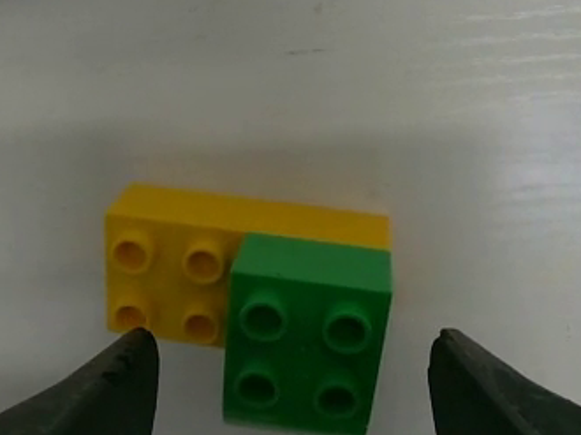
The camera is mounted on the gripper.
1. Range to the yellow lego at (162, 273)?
Somewhere near 14.8 centimetres.
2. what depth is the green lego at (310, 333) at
Somewhere near 13.4 centimetres.
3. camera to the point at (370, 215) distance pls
That's 15.5 centimetres.
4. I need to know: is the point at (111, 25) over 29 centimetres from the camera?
no
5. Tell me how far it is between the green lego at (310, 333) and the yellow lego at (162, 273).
I'd say 3.5 centimetres.
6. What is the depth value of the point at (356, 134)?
The camera is 14.9 centimetres from the point at (356, 134).
